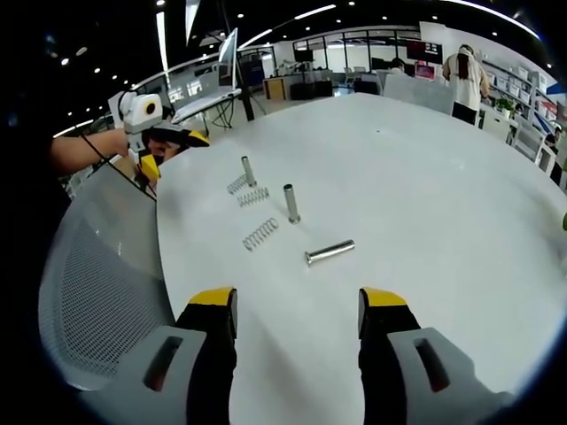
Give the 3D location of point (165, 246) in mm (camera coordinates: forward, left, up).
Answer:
(260, 214, -64)

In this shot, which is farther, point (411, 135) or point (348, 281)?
point (411, 135)

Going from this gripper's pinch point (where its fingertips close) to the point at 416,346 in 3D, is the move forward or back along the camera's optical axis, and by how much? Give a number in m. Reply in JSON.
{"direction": "back", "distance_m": 0.081}

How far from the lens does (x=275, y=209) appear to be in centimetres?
28.4

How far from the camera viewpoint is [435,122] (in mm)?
514

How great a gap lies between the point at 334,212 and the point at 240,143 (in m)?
0.398

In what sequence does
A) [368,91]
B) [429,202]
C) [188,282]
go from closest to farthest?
[188,282]
[429,202]
[368,91]

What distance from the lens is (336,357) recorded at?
126 millimetres

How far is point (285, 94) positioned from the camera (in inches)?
170.26

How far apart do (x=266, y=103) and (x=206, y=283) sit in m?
4.922

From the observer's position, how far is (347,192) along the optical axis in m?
0.287

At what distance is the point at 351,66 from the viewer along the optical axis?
13.493ft

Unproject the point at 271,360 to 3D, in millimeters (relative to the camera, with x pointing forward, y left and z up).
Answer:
(131, 19, -141)

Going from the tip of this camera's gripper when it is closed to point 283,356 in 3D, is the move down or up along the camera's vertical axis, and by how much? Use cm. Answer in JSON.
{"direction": "down", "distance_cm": 7.4}

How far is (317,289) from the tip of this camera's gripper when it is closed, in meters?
0.065

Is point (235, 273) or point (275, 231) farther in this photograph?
point (275, 231)

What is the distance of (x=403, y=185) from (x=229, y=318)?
1.025ft

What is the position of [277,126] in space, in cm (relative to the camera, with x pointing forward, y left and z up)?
(59.9, 5.0, 28.3)

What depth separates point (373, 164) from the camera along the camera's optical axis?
33.6cm

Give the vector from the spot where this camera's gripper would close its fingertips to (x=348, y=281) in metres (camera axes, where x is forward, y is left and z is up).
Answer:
(0.057, -0.055, -0.015)

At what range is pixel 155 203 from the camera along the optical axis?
37.4 centimetres

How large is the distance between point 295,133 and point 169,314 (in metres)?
0.525

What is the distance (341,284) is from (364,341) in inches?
4.50

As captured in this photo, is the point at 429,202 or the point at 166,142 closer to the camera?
the point at 429,202

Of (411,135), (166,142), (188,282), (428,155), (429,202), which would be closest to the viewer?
(188,282)

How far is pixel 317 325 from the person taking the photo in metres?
0.153

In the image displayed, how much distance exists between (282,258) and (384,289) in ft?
0.401
